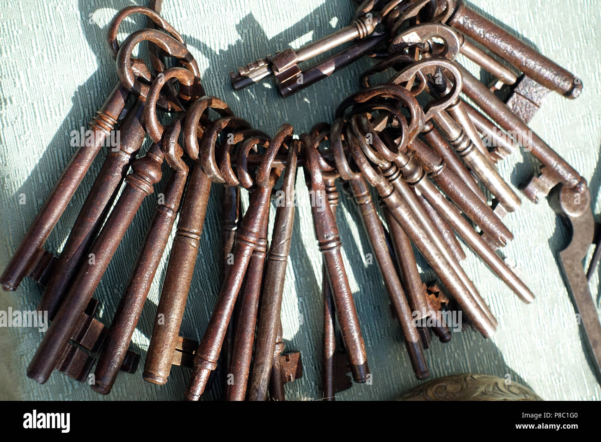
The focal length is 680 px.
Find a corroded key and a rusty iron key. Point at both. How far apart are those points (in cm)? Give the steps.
Corroded key: at (182, 248), depth ≈ 29.2 cm
Rusty iron key: at (273, 281), depth ≈ 29.7 cm
Gap in the image plane ≈ 4.2 cm
Depth gap = 29.7 - 29.2 = 0.5 cm
Straight-line distance = sqrt(gap in the image plane^2 + depth gap^2) = sqrt(4.2^2 + 0.5^2) = 4.2 cm
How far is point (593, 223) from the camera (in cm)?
35.2
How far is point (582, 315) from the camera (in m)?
0.35
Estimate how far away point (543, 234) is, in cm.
35.2
